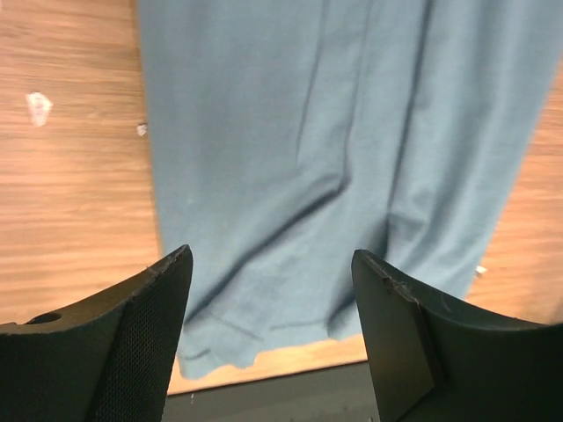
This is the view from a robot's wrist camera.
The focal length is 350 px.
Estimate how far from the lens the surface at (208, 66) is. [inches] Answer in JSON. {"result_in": 7.0}
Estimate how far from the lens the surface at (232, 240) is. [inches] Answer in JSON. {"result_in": 8.9}
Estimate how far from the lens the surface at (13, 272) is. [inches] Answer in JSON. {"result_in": 7.8}
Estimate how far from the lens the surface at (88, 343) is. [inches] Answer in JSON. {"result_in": 2.6}
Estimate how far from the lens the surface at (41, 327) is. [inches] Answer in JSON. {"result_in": 2.6}
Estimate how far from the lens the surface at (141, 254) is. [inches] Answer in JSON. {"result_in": 8.4}
